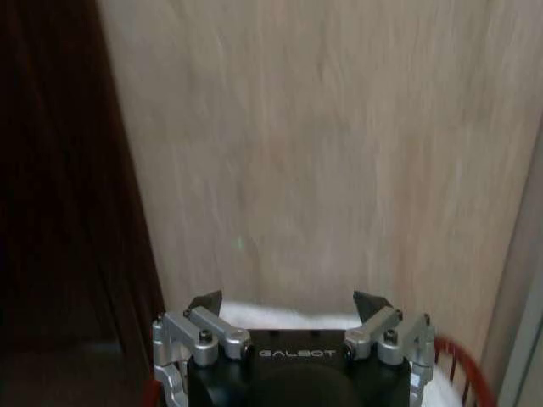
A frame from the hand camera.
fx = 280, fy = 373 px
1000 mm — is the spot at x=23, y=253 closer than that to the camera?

yes

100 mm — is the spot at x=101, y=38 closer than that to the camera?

no

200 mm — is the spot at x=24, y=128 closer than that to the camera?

no

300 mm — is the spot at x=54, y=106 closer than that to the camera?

no

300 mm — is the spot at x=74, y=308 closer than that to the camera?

no

